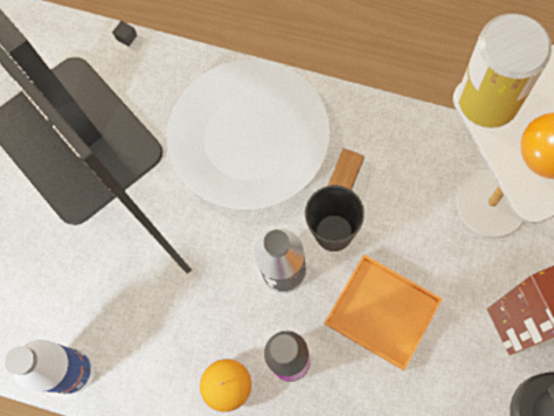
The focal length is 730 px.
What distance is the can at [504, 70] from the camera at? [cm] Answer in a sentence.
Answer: That's 62.8 cm.
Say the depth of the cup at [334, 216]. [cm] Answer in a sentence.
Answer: The camera is 99.5 cm from the cup at [334, 216].
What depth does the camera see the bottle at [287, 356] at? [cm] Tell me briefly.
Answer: Close to 79.4 cm.
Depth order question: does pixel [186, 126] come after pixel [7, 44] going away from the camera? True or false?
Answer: True
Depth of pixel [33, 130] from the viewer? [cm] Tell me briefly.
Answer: Close to 105.5 cm.
